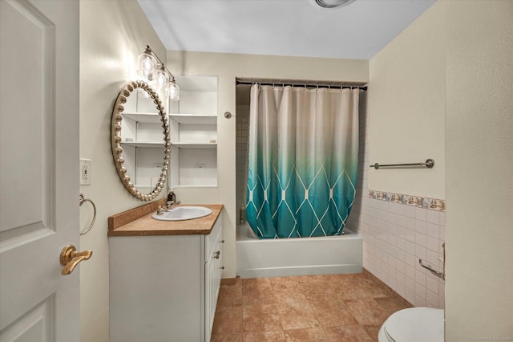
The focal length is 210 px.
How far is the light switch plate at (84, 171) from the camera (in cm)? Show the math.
Edge pixels: (85, 158), (84, 185)
Real span ≈ 12.8 cm
Span in pixels = √((85 − 84)² + (185 − 158)²) = 27 px
Distance = focal length × real span / span in pixels = 210 × 12.8 / 27 = 99.6 cm
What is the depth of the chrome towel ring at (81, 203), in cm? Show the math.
Edge pixels: (81, 193), (82, 235)
Real span ≈ 19.8 cm
Span in pixels = √((82 − 81)² + (235 − 193)²) = 42 px
Distance = focal length × real span / span in pixels = 210 × 19.8 / 42 = 99.0 cm
